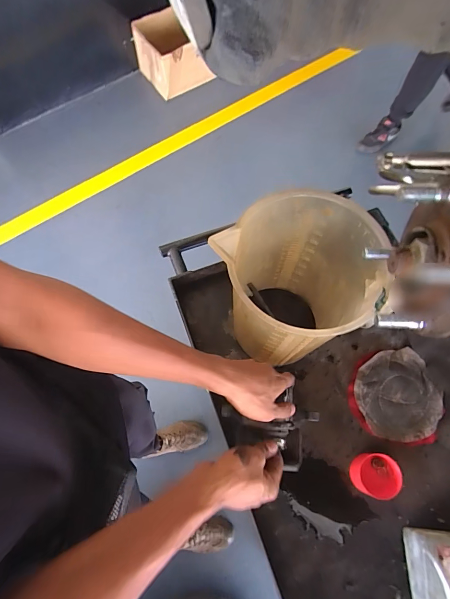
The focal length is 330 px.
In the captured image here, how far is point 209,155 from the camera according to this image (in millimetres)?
2109

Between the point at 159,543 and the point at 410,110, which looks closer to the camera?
the point at 159,543

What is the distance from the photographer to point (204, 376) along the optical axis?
0.379m

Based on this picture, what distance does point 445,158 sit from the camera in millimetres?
345

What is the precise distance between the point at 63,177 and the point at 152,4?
1075 mm

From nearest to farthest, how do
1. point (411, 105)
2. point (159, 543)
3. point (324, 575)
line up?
1. point (159, 543)
2. point (324, 575)
3. point (411, 105)

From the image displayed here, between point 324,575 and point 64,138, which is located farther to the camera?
point 64,138

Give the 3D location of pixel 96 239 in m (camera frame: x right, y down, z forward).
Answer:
(-0.638, -0.290, 1.650)

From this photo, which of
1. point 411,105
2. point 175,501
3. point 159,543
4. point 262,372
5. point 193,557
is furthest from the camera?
point 411,105

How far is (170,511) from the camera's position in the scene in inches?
13.20

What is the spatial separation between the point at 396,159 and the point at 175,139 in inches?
72.90

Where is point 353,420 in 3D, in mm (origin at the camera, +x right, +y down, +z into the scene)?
(236, 224, 589)

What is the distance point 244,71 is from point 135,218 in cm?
148.2

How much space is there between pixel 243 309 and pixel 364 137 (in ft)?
6.527

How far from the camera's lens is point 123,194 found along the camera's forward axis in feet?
5.929

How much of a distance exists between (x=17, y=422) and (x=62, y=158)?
219.7 centimetres

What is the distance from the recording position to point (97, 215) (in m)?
1.694

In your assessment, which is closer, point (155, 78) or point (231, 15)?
point (231, 15)

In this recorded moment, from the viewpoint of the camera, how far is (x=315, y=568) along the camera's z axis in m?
0.488

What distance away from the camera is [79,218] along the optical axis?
1694 mm

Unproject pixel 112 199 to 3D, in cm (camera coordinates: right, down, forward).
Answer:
(-59.9, -52.2, 177.5)

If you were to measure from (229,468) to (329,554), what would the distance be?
11.17 inches

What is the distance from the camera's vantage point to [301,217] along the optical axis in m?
0.481
